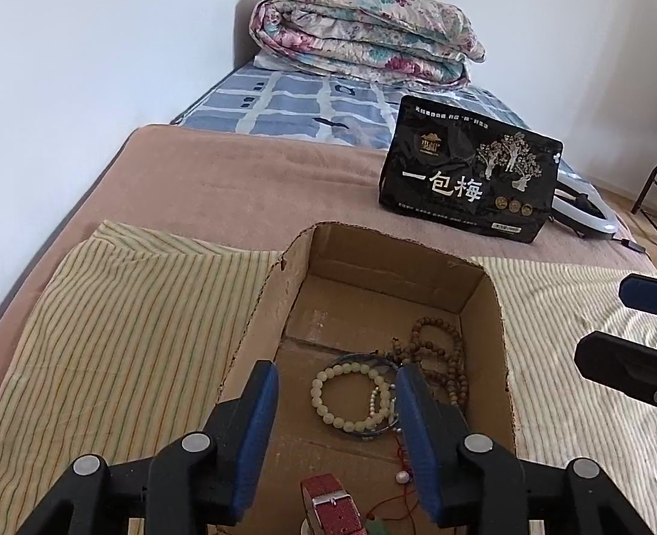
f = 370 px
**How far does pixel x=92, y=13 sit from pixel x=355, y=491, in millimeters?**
It's about 563 mm.

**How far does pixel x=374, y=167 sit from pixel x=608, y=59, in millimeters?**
It's about 1774 mm.

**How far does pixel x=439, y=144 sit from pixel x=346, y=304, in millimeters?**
It's about 243 mm.

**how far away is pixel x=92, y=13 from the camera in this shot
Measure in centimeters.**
It's 30.9 cm away.

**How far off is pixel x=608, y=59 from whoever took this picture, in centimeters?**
126.4 cm.

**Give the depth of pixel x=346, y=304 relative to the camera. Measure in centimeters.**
I'd estimate 32.9 cm.

